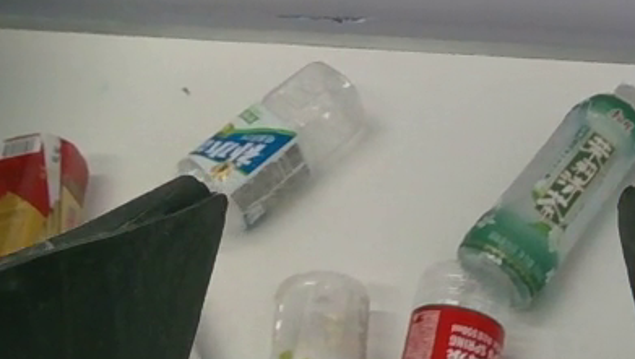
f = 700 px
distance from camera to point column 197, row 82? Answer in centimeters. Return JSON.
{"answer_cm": 69.9}

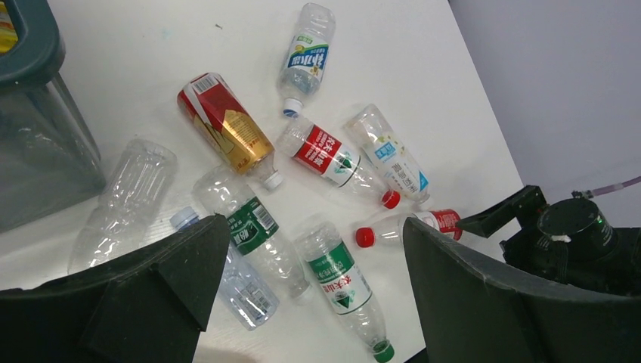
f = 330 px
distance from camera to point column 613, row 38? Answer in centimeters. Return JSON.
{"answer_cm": 59.0}

